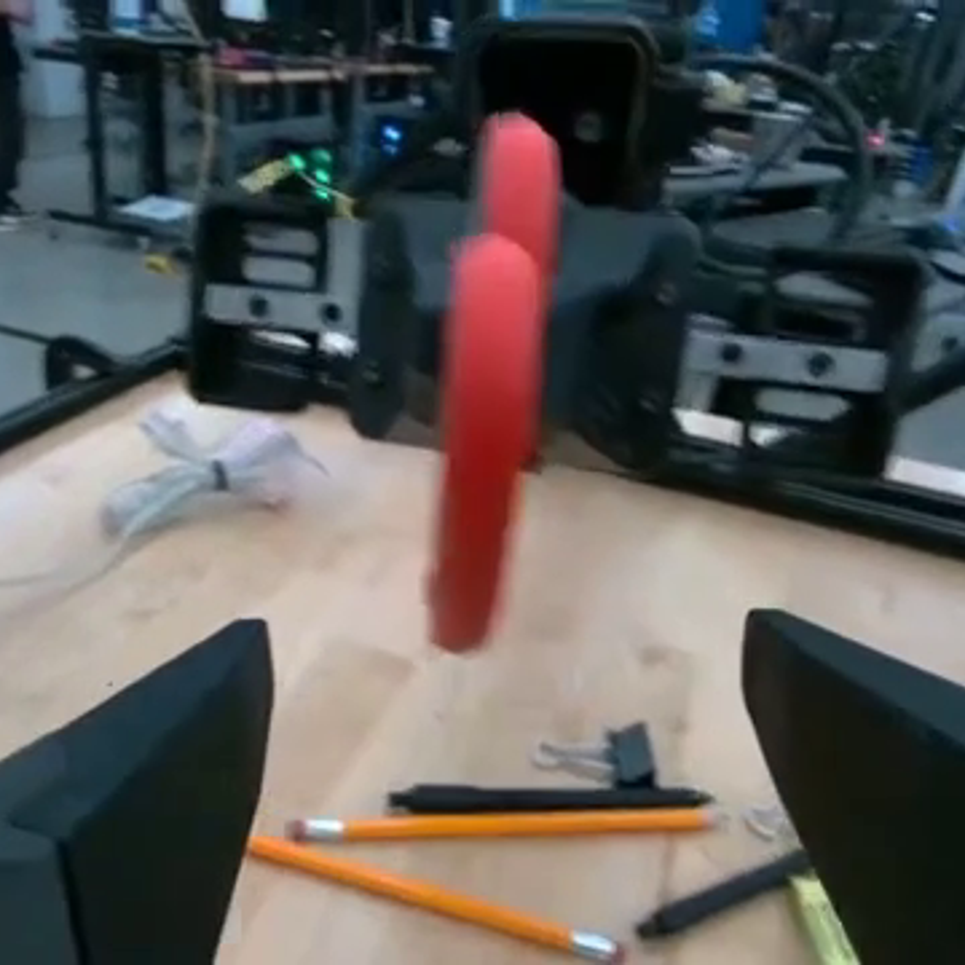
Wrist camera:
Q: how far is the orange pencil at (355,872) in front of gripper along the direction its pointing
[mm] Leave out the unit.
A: 169
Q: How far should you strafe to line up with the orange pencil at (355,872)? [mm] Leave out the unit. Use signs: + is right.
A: -36
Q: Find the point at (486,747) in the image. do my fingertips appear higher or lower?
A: higher
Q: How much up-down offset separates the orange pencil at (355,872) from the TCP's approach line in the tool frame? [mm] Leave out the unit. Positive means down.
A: +198
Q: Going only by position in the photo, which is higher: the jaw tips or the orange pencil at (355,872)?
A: the jaw tips
